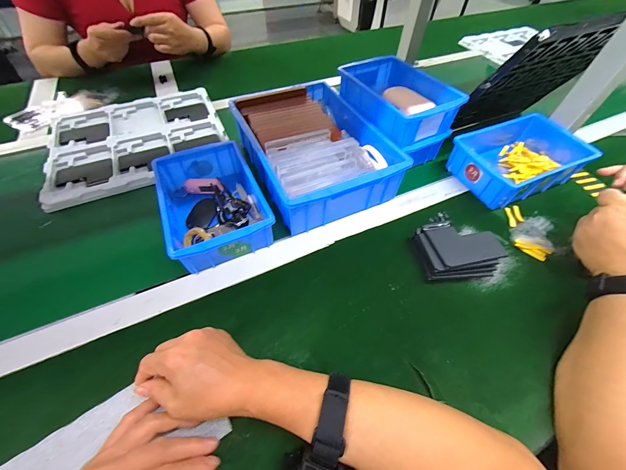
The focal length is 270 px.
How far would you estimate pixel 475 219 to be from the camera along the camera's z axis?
42.9 centimetres

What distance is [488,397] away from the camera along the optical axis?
0.927 ft

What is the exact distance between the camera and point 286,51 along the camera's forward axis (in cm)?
96.7

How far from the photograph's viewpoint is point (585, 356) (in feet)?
0.869

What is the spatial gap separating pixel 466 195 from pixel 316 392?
408mm

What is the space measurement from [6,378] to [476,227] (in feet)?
2.056

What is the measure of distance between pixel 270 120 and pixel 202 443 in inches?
17.71

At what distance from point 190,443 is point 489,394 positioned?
30.1cm

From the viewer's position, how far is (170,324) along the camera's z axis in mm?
333

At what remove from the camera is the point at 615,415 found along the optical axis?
0.230m

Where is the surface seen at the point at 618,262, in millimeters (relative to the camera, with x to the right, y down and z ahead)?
(321, 29, 279)

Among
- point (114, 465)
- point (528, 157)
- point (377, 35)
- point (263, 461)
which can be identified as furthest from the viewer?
point (377, 35)

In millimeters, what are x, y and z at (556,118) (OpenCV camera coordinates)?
(433, -207, 471)

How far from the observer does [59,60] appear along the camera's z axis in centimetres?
64.8

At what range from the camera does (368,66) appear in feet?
1.640

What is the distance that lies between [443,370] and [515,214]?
11.64 inches

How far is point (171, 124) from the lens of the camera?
550 millimetres

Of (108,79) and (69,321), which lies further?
(108,79)

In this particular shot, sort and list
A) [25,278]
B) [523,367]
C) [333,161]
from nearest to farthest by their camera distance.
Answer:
[523,367], [333,161], [25,278]

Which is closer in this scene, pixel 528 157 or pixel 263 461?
pixel 263 461

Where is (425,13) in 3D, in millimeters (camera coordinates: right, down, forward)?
(272, -535, 642)

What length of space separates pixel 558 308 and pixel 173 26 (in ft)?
2.812

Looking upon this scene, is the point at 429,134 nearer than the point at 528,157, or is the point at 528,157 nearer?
the point at 429,134
